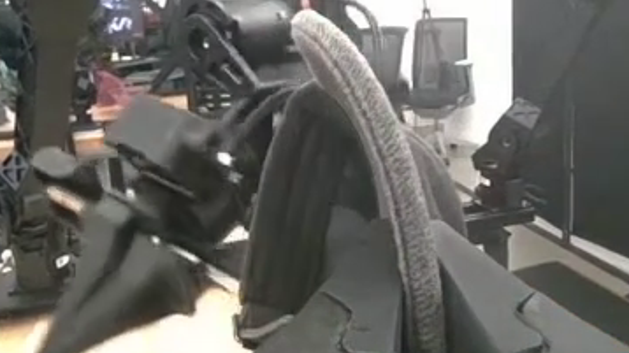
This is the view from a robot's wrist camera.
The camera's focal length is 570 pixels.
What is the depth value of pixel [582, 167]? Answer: about 8.6 ft
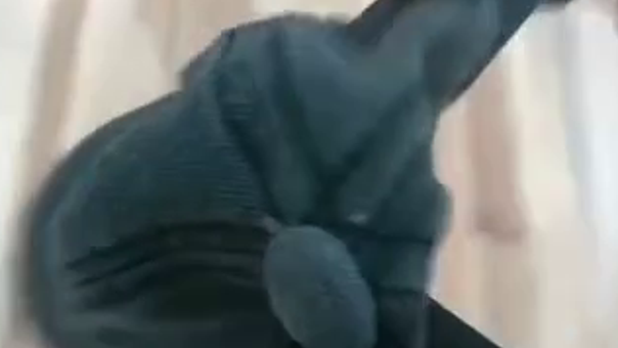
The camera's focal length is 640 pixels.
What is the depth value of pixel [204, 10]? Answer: about 1.2 ft
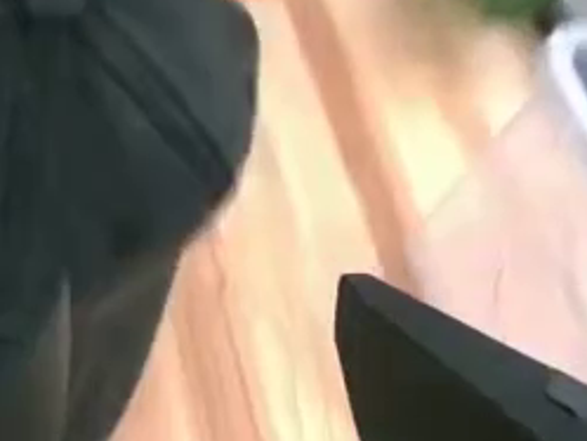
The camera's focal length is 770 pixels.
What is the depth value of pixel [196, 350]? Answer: about 1.2 ft
